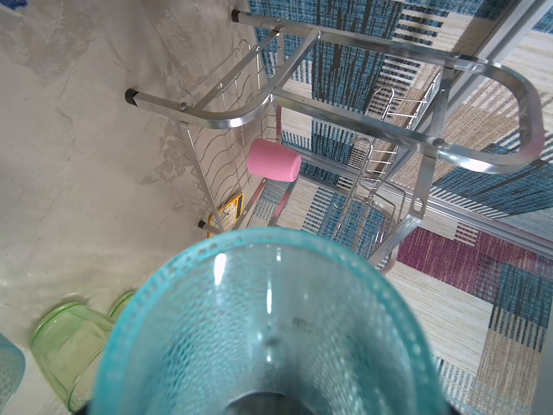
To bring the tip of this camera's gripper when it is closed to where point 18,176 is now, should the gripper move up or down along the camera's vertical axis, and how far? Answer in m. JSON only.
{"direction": "up", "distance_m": 0.074}

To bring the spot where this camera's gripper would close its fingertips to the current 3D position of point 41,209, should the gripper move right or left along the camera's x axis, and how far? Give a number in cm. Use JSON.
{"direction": "left", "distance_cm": 23.3}

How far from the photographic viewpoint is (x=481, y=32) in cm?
32.8

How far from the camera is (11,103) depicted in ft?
0.579

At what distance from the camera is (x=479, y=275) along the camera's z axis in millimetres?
750

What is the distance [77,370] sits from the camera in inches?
9.36

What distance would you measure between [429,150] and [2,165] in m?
0.376

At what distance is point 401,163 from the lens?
2.060ft

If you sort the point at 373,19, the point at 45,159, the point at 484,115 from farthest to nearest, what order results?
1. the point at 484,115
2. the point at 373,19
3. the point at 45,159

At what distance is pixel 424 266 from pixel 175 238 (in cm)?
76.8

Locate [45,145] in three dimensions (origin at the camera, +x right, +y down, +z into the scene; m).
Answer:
(-0.216, -0.054, 0.208)

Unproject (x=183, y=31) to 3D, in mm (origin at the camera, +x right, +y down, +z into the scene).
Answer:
(-123, -218, 297)

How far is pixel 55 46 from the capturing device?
18.8 centimetres

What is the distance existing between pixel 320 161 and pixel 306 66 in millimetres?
392

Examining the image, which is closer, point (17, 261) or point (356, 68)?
point (17, 261)

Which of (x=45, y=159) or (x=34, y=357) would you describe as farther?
(x=34, y=357)

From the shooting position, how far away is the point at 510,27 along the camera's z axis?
282mm

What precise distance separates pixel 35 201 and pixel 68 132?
0.070 metres

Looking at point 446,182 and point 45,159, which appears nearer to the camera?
point 45,159

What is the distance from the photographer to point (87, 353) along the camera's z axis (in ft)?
0.810

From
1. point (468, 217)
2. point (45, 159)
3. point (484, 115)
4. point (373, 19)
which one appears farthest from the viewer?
point (468, 217)

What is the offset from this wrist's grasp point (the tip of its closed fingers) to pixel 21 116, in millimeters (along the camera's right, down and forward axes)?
(-210, -120, 90)

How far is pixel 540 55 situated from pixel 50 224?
63.8 cm

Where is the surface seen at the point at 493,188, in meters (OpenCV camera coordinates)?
(0.554, -0.046, 0.611)

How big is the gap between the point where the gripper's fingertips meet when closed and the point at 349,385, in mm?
34

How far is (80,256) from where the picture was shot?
11.20 inches

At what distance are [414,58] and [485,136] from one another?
11.80 inches
